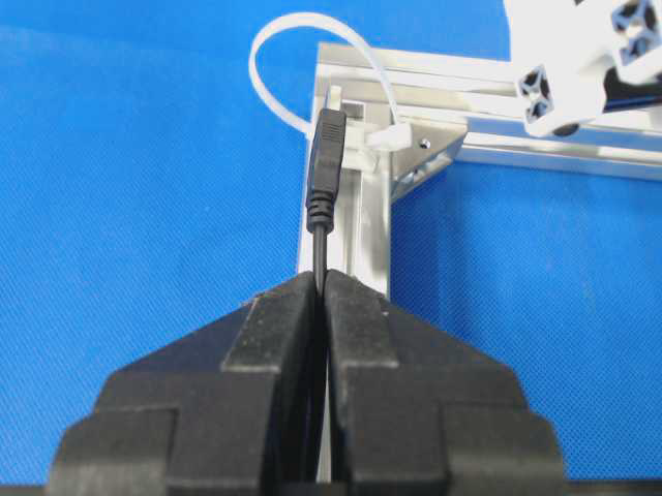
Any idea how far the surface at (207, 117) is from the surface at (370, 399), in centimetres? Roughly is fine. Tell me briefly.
21 cm or so.
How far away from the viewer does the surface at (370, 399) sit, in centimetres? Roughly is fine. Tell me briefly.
Looks like 8 cm.
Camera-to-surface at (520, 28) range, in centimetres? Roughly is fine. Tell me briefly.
Looks like 14 cm.
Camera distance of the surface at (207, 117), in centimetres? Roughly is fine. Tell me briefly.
27 cm.
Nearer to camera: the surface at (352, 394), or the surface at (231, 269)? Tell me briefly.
the surface at (352, 394)
